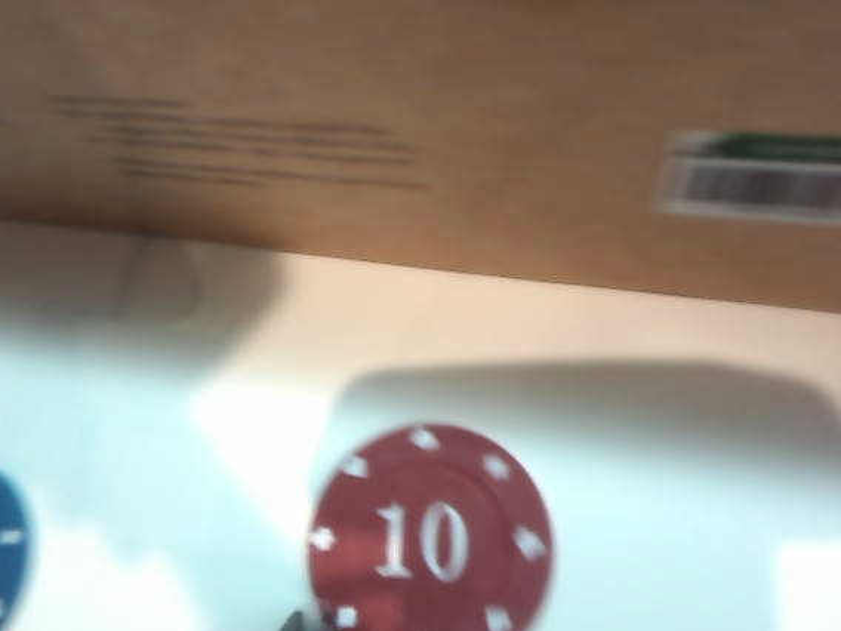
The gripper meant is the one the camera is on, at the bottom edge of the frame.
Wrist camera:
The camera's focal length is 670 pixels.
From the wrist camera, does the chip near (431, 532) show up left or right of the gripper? Right
